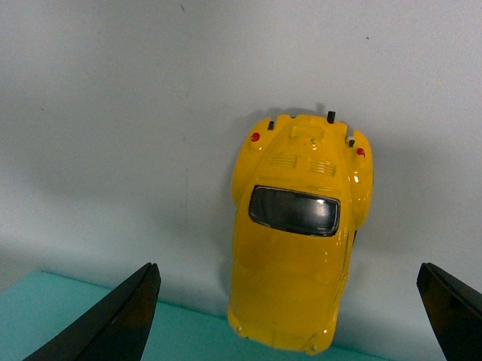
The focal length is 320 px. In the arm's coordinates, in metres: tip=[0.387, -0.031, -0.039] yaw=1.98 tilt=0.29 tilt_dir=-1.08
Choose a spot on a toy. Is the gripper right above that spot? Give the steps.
Toy: at (301, 184)
Spot straight below the gripper: (282, 265)
Error right in the image ≈ 0.002 m
Error up in the image ≈ 0.027 m
Image right, in the arm's axes = (cos(yaw), sin(yaw)) = (cos(1.98), sin(1.98)) = (-0.398, 0.917)
Image up, in the arm's axes = (-sin(yaw), cos(yaw)) = (-0.917, -0.398)
Move = error right · image right + error up · image up = 0.002 · (-0.398, 0.917) + 0.027 · (-0.917, -0.398) = (-0.026, -0.009) m
Target = tip + move = (0.387, -0.031) + (-0.026, -0.009) = (0.361, -0.040) m
Length of the move = √((-0.026)² + (-0.009)²) = 0.028 m
Lined up (within 0.02 m)? 0.028 ≥ 0.02, so no
